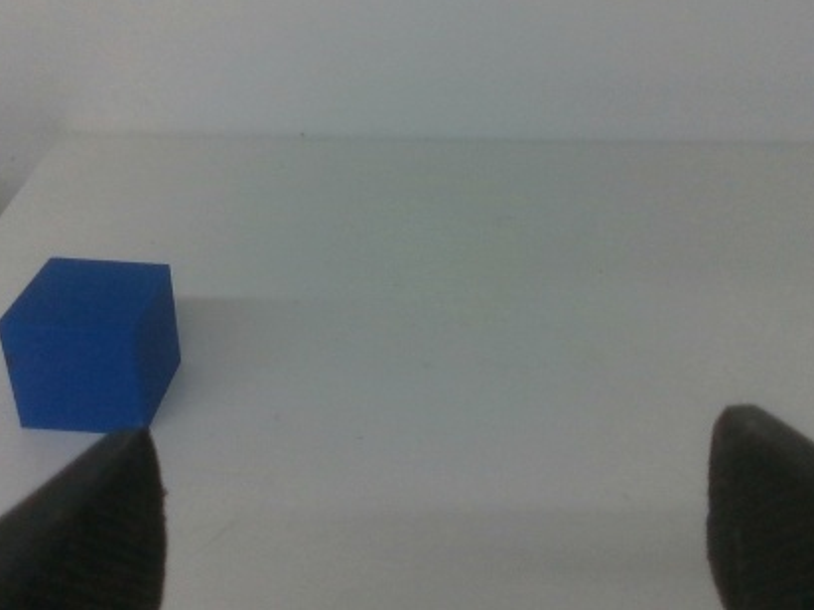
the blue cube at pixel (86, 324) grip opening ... 7.2 cm
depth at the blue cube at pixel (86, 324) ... 34.1 cm
